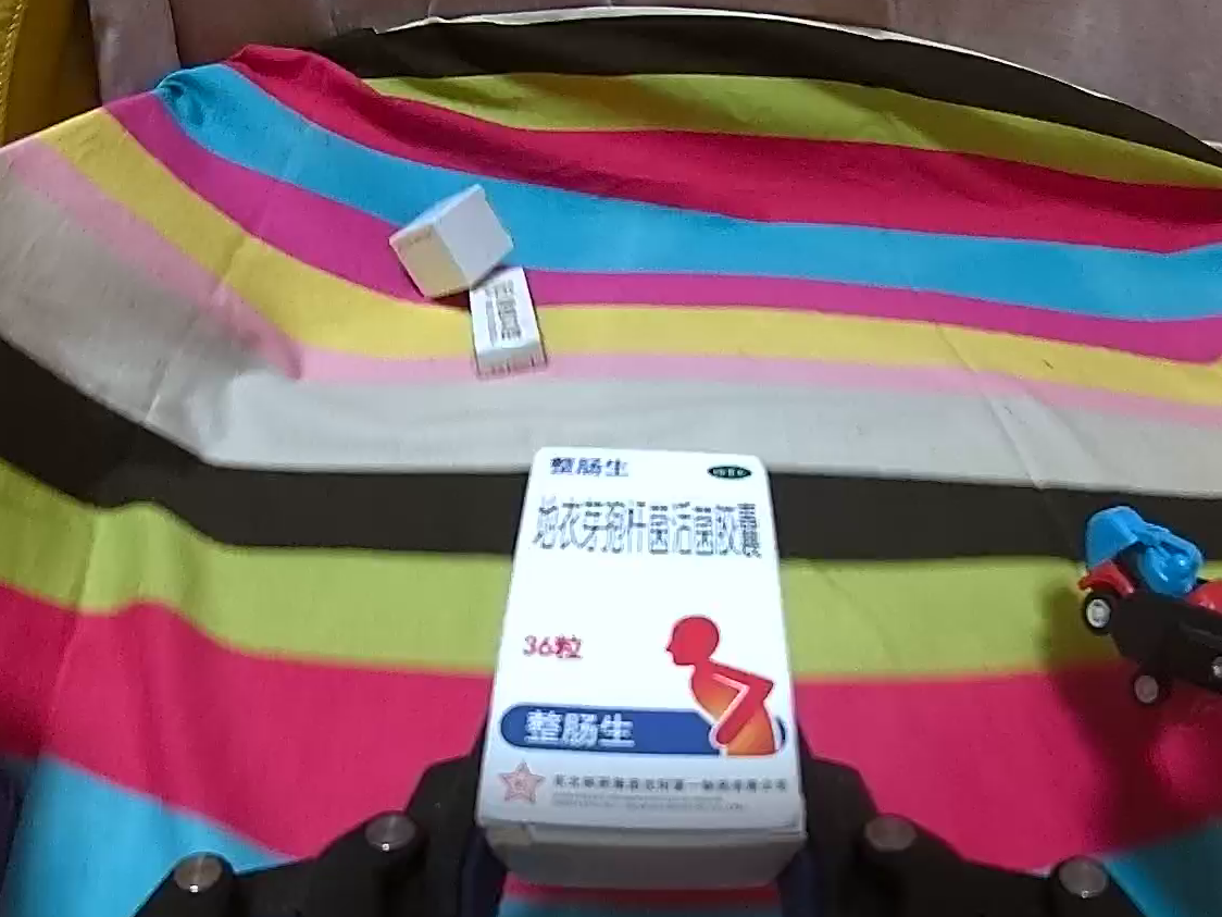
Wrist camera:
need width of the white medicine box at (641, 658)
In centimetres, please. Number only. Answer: 4.6
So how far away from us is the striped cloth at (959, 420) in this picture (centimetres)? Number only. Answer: 26.6
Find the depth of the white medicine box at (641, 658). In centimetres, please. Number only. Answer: 10.3
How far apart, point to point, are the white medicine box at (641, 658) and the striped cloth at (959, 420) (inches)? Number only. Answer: 8.9
